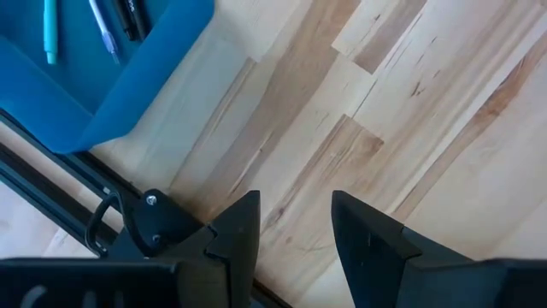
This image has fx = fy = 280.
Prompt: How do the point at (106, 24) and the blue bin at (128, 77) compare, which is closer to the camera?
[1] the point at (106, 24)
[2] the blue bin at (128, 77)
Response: [2]

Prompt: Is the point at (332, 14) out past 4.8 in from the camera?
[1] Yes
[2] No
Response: [1]

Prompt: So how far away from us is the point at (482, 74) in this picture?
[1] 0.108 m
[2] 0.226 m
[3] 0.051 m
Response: [2]

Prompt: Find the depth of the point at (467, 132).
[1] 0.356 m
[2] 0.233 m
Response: [2]

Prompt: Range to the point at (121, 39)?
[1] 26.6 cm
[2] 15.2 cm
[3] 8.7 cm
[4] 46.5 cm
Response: [1]

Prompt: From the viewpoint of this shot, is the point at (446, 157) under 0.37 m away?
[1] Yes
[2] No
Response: [1]

